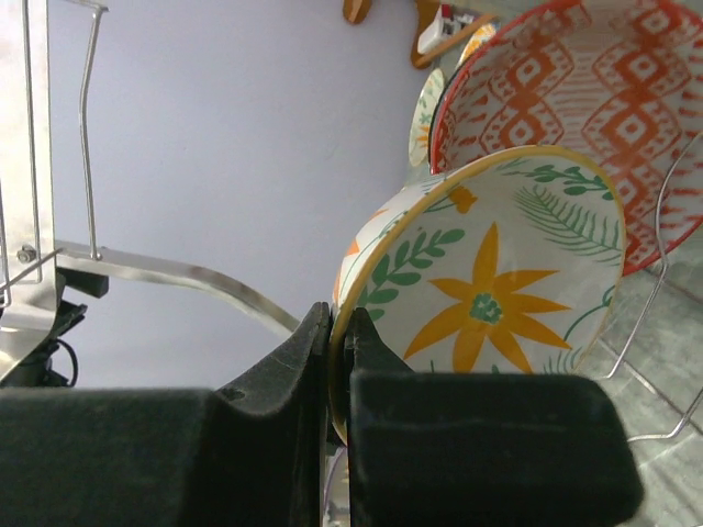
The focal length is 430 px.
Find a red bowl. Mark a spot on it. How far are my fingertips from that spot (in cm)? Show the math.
Where the fingertips would meet: pixel (350, 309), depth ≈ 14.9 cm
Red bowl: pixel (592, 99), depth ≈ 19.0 cm
Ahead = object depth - fingertip depth = 19.0 - 14.9 = 4.1 cm
Right of the fingertips ≈ 10.7 cm
Down from the fingertips ≈ -8.8 cm
Distance = √(ahead² + right² + down²) = √(4.1² + 10.7² + (-8.8)²) = 14.4 cm
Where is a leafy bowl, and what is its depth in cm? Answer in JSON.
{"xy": [483, 286], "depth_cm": 17.8}
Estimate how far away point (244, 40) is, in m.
0.753
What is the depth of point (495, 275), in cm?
17.7
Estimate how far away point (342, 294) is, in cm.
12.0
